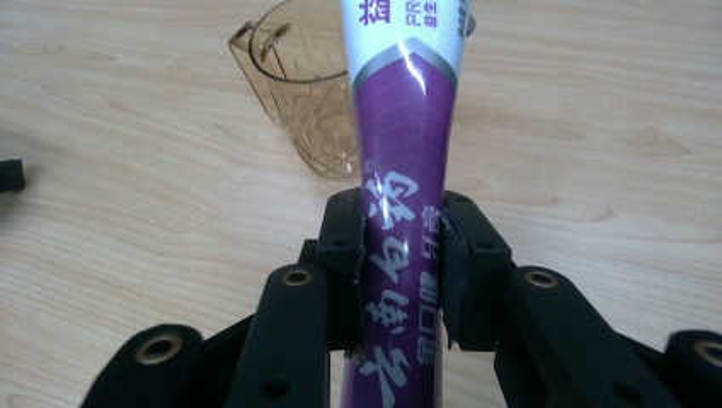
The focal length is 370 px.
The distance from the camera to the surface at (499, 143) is 275 millimetres.
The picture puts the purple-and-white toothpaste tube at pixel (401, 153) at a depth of 77 millimetres.
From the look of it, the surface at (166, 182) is 294 millimetres from the camera.
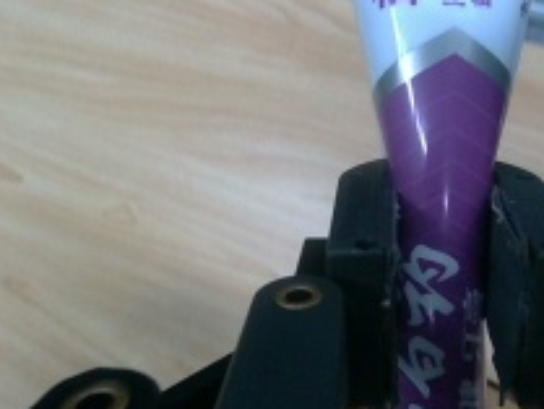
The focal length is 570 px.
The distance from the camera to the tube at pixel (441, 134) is 89 millimetres.
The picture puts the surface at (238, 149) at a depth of 342 millimetres.
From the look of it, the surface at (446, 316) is 87 millimetres from the camera.
